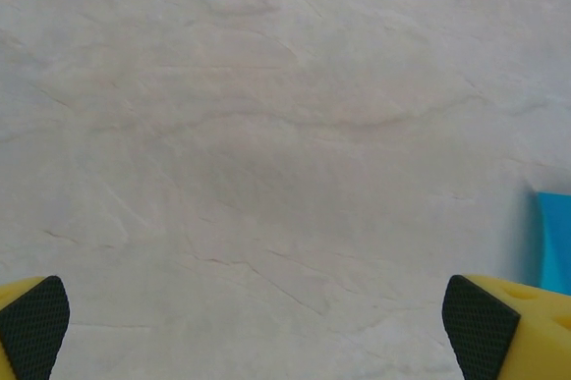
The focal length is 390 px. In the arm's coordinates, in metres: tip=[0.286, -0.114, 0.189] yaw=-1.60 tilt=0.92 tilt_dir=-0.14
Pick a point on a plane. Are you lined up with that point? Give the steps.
Plane: at (553, 239)
Where the gripper would land if it went straight down: (215, 324)
Offset right in the image ≈ 0.245 m
Offset up in the image ≈ 0.056 m
Image right, in the arm's axes = (cos(yaw), sin(yaw)) = (cos(-1.60), sin(-1.60)) = (-0.029, -1.000)
Image up, in the arm's axes = (-sin(yaw), cos(yaw)) = (1.000, -0.029)
Move = offset right × image right + offset up × image up = 0.245 × (-0.029, -1.000) + 0.056 × (1.000, -0.029) = (0.049, -0.247) m
New position = tip + move = (0.286, -0.114) + (0.049, -0.247) = (0.335, -0.361) m
Distance to move = √(0.049² + (-0.247)²) = 0.252 m
Lined up (within 0.02 m)? 0.252 ≥ 0.02, so no
